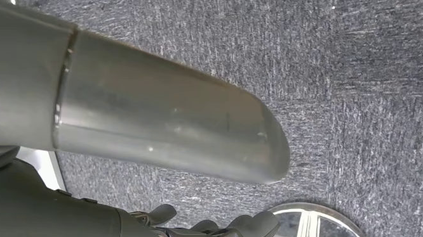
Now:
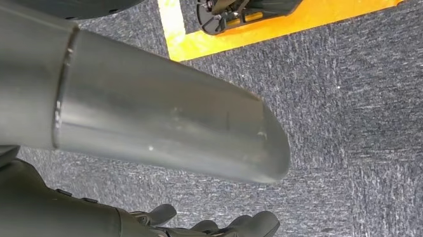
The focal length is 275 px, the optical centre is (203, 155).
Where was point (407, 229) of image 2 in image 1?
[379, 165]
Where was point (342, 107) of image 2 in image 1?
[334, 31]
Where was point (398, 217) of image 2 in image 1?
[373, 153]
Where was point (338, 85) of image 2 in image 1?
[333, 5]
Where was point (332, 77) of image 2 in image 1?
out of view
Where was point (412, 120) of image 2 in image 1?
[404, 48]
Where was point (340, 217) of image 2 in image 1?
[316, 151]
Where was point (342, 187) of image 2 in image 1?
[322, 121]
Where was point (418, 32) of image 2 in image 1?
out of view
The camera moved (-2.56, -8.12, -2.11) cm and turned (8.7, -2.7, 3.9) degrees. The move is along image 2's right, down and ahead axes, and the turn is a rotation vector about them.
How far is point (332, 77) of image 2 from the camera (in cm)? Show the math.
In image 1: out of view, so can't triangulate
Estimated depth ≈ 59.2 cm
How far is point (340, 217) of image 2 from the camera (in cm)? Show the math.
In image 1: (316, 151)
Lens distortion: small
Without the rotation = (316, 151) rotated by (-8.7, 2.7, -3.9) degrees = (333, 185)
Disparity in y = 185 - 217 = -32 px
Pixels from centre = 185 - 155 = 30 px
Depth = (focal length × move down - pixels from centre × move ahead) / disparity = (275 × (-8.12) - 30 × (-2.11)) / (-32) = (-2233 - (-63.3)) / (-32) = -2169.7 / (-32) = 67.8 cm
